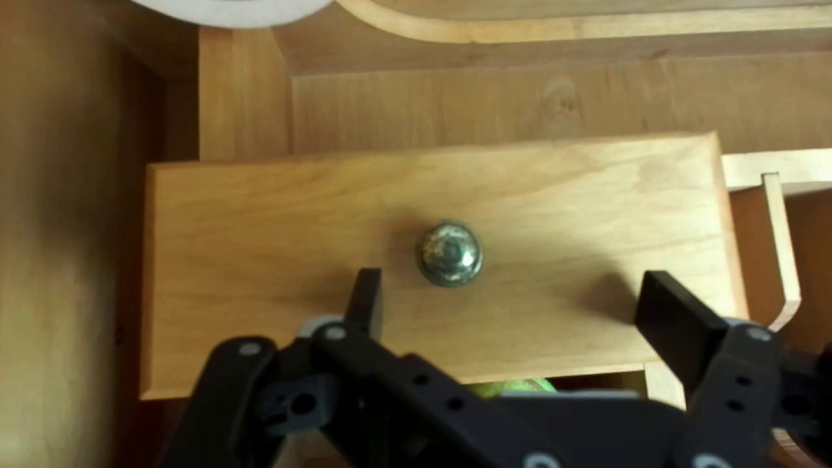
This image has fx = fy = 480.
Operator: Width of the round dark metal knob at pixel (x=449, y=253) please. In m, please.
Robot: About 0.022 m
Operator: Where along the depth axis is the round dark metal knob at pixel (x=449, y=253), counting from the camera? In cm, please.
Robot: About 15.9 cm
